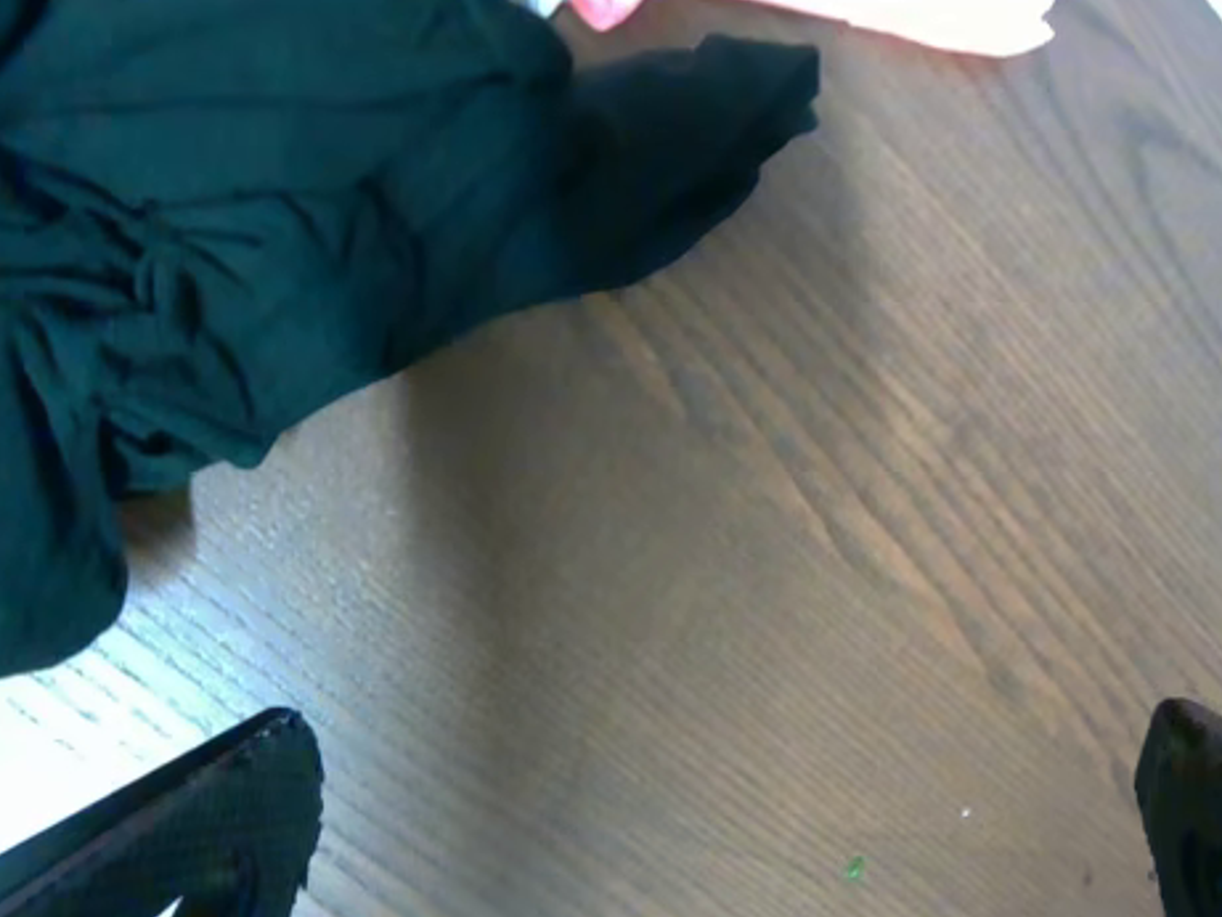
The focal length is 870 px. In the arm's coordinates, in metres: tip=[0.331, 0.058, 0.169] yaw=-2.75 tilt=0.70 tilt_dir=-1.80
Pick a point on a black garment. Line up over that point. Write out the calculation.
Black garment: pixel (231, 173)
Where the gripper would land: (444, 606)
Gap right in the picture ≈ -0.059 m
Gap up in the picture ≈ 0.103 m
Picture right, in the arm's axes = (cos(yaw), sin(yaw)) = (cos(-2.75), sin(-2.75)) = (-0.924, -0.382)
Picture up, in the arm's axes = (-sin(yaw), cos(yaw)) = (0.382, -0.924)
Move = gap right × picture right + gap up × picture up = -0.059 × (-0.924, -0.382) + 0.103 × (0.382, -0.924) = (0.094, -0.073) m
Target = tip + move = (0.331, 0.058) + (0.094, -0.073) = (0.425, -0.015) m
Distance to move = √(0.094² + (-0.073)²) = 0.119 m
Already lined up (within 0.02 m)? 0.119 ≥ 0.02, so no
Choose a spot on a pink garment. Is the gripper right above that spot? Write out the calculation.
Pink garment: pixel (974, 9)
Where the gripper would land: (444, 606)
Gap right in the picture ≈ 0.191 m
Gap up in the picture ≈ 0.230 m
Picture right, in the arm's axes = (cos(yaw), sin(yaw)) = (cos(-2.75), sin(-2.75)) = (-0.924, -0.382)
Picture up, in the arm's axes = (-sin(yaw), cos(yaw)) = (0.382, -0.924)
Move = gap right × picture right + gap up × picture up = 0.191 × (-0.924, -0.382) + 0.230 × (0.382, -0.924) = (-0.089, -0.285) m
Target = tip + move = (0.331, 0.058) + (-0.089, -0.285) = (0.242, -0.227) m
Distance to move = √((-0.089)² + (-0.285)²) = 0.299 m
Lined up (within 0.02 m)? 0.299 ≥ 0.02, so no
